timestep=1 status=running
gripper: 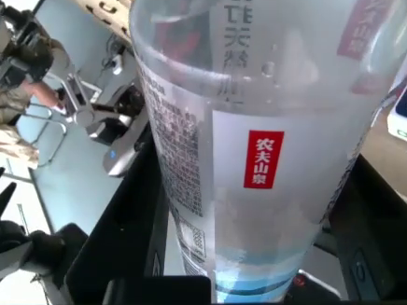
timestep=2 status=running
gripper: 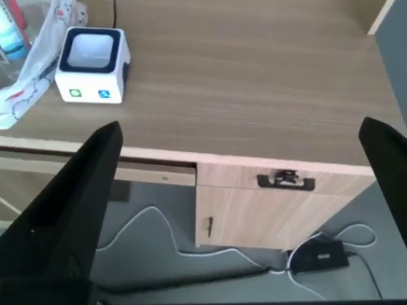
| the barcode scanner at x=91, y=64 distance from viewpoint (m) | 0.47 |
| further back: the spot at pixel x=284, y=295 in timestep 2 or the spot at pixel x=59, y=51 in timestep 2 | spot at pixel x=284, y=295 in timestep 2 |
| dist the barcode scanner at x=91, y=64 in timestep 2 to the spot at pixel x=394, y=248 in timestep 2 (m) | 1.24 |
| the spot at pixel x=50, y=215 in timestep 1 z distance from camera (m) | 2.48 |
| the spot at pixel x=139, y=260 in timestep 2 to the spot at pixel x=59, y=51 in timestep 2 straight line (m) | 0.76 |
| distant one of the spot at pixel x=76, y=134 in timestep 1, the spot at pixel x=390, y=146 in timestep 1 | spot at pixel x=76, y=134 in timestep 1 |
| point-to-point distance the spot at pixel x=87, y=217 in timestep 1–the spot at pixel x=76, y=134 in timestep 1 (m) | 0.80 |
